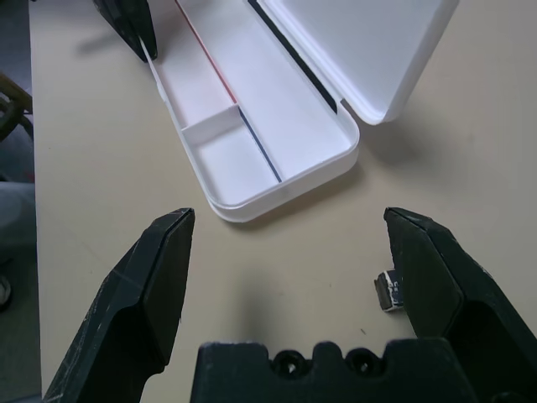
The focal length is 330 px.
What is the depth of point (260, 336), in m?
0.15
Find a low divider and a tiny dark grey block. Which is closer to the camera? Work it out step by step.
Low divider: pixel (209, 124), depth ≈ 20.6 cm
Tiny dark grey block: pixel (389, 290), depth ≈ 14.2 cm
Compare the depths: 14.2 < 20.6
Closer to the camera: tiny dark grey block
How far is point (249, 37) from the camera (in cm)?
25.3
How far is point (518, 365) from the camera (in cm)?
6.5
